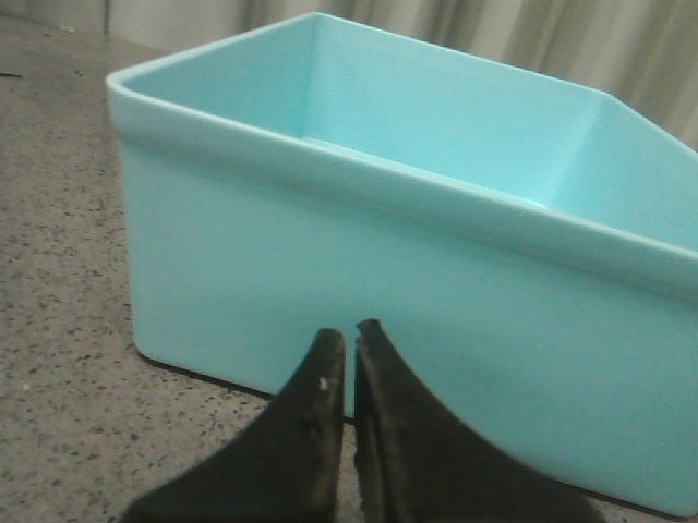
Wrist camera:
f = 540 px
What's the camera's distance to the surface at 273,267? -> 16.8 cm
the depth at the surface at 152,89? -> 17.2 cm
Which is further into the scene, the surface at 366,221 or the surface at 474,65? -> the surface at 474,65
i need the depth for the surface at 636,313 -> 15.6 cm
